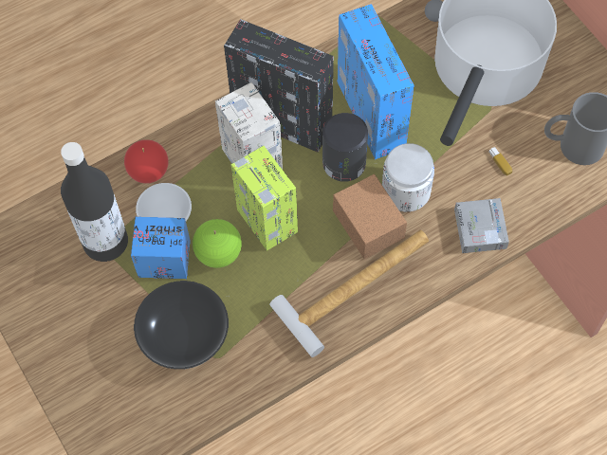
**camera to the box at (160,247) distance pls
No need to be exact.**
About 1.9 metres.

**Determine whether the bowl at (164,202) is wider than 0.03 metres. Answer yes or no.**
Yes.

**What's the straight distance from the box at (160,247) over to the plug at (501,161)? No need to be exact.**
About 0.6 metres.

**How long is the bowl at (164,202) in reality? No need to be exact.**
About 0.1 metres.

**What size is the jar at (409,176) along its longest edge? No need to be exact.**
About 0.1 metres.

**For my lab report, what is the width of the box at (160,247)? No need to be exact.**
About 0.1 metres.

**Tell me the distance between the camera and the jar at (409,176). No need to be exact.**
About 1.9 metres.

